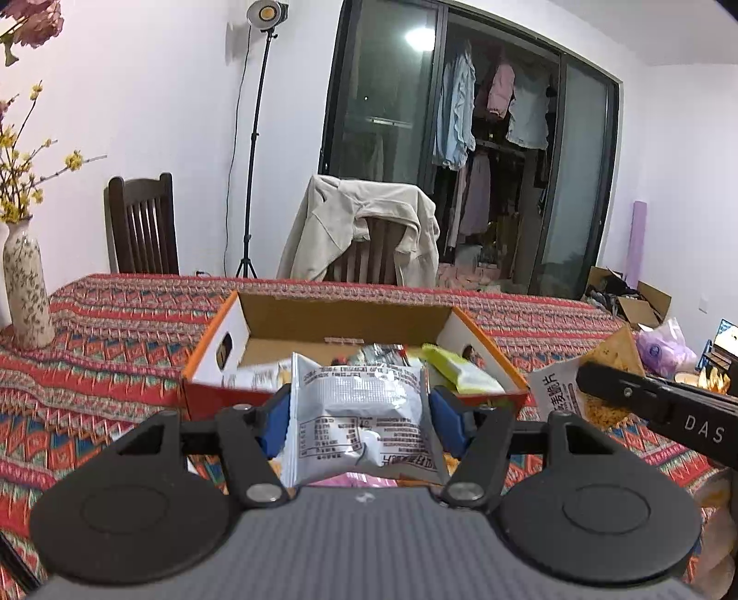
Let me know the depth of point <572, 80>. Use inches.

Maybe 74.6 inches.

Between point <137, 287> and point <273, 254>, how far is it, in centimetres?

Estimated: 132.2 centimetres.

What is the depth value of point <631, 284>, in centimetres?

Approximately 236.3 centimetres.

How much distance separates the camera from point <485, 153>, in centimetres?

I'd estimate 318.3 centimetres.

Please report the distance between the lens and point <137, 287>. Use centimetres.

Looks like 60.9 centimetres.

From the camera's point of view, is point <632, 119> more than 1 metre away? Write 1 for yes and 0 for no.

1

